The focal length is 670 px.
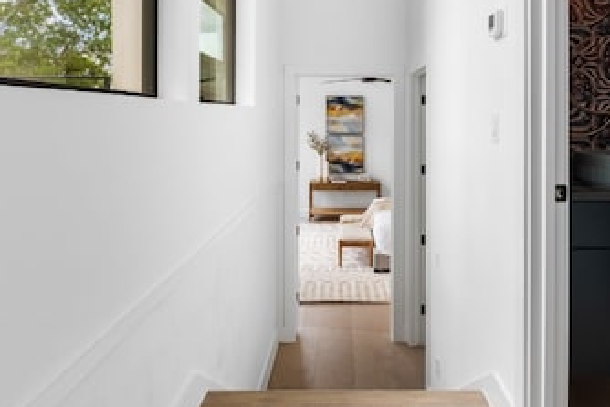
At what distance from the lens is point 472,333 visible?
285 cm

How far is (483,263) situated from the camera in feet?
8.48

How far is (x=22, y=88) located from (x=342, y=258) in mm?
6492

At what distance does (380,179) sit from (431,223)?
5.92 m

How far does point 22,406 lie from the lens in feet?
3.63

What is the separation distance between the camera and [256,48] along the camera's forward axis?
3728 mm

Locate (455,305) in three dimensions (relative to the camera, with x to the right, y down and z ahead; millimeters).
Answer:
(737, 492, 3271)

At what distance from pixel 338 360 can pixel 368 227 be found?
2.92m

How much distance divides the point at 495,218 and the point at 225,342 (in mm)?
1284

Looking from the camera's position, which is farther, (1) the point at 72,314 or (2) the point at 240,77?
(2) the point at 240,77

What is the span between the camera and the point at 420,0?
13.9 ft

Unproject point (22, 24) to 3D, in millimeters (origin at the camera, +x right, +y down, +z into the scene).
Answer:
(-538, -344, 1276)

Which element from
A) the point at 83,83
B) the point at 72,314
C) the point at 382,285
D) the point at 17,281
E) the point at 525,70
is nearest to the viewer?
the point at 17,281

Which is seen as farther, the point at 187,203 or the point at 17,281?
the point at 187,203

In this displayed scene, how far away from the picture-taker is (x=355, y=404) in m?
2.42

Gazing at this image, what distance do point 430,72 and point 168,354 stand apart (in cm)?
250

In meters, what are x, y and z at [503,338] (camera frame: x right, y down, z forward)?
(0.67, 0.45, 2.25)

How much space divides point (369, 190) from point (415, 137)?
4.92m

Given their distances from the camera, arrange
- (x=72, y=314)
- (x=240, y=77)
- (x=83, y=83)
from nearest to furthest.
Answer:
(x=72, y=314) → (x=83, y=83) → (x=240, y=77)

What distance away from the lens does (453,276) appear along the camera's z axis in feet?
10.9

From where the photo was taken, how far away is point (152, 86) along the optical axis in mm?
2099

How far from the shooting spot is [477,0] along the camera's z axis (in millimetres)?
2559

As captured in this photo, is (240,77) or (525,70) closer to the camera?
(525,70)
